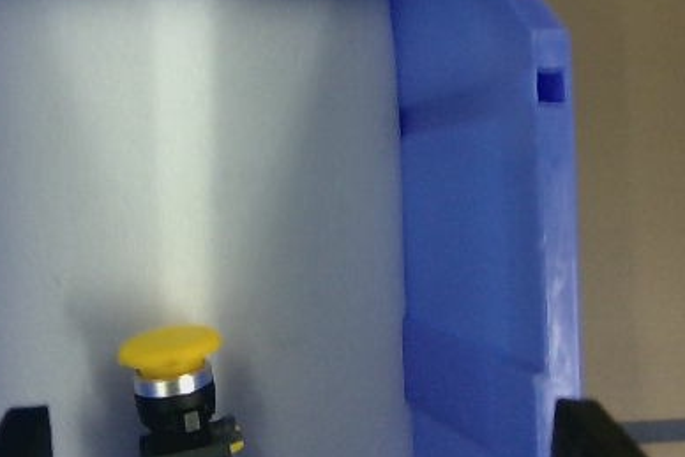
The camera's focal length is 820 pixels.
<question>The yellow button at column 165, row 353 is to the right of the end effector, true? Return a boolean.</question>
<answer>false</answer>
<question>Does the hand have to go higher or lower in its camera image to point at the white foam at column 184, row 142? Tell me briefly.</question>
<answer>I'd say up.</answer>
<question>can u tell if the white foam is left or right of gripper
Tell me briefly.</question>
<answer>Left!</answer>
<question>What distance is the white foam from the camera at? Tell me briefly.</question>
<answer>Its depth is about 32.7 cm.</answer>
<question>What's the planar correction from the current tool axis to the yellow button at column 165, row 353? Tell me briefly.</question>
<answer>Go 3.7 cm to the left and 3.5 cm down.</answer>
